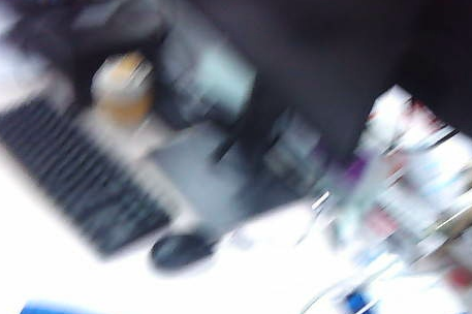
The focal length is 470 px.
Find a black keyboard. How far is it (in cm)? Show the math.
Position in the image: (86, 182)
Edges: (50, 195), (101, 150)
Size in pixels = √((101 - 50)² + (195 - 150)²) = 68 px
Real size ≈ 11.3 cm
Depth = focal length · real size / size in pixels = 470 · 11.3 / 68 = 78.1 cm
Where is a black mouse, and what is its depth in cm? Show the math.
Position in the image: (175, 251)
Edges: (151, 253), (212, 248)
Size in pixels = √((212 - 151)² + (253 - 248)²) = 61 px
Real size ≈ 9.0 cm
Depth = focal length · real size / size in pixels = 470 · 9.0 / 61 = 69.3 cm
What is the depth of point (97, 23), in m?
0.863
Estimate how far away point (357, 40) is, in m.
0.463
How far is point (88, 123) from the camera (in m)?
0.813
